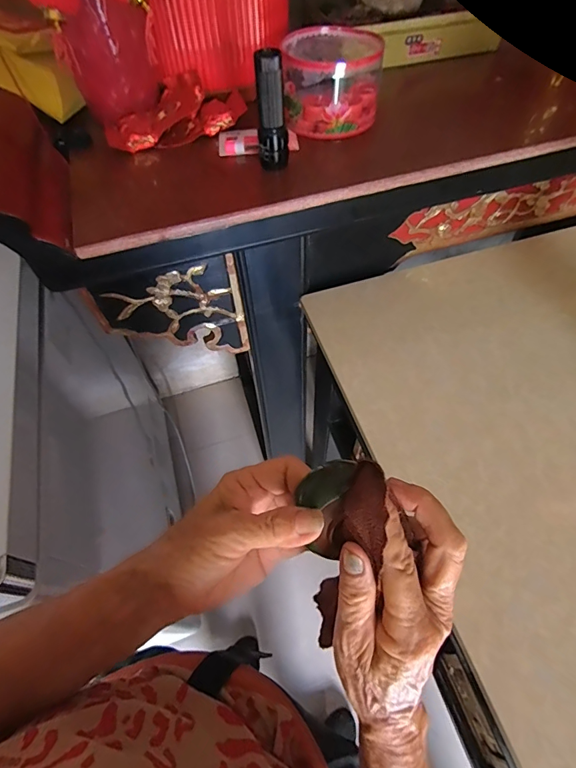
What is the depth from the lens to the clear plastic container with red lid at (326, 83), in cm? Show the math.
Opposite edges: (332, 25), (332, 140)
Physical size across the view ≈ 13.1 cm
Size in pixels = 140 − 25 = 115 px
Focal length ≈ 410 px
Distance from the camera = focal length × physical size ÷ size in pixels = 410 × 13.1 ÷ 115 = 46.7 cm
